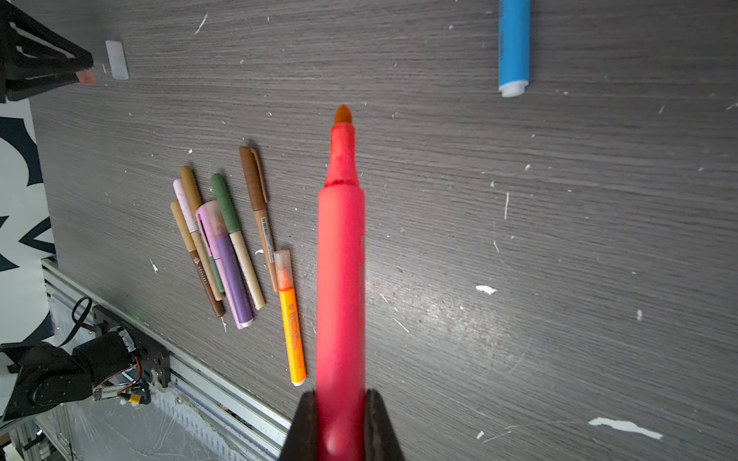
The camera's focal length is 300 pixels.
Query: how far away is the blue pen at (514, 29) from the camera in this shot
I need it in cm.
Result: about 17.7 cm
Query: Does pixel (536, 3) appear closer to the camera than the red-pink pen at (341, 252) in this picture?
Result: no
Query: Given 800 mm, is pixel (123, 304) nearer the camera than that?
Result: yes
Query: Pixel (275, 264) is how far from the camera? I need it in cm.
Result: about 29.2 cm
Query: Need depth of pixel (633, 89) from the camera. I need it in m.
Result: about 0.172 m
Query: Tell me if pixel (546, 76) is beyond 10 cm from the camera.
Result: yes
